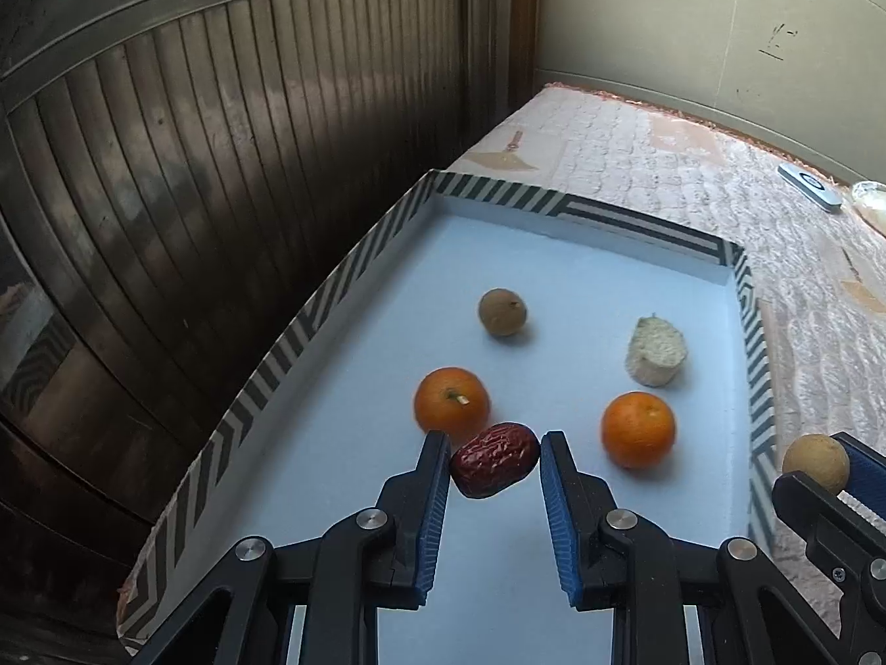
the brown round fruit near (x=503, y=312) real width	0.023 m
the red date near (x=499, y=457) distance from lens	0.113 m
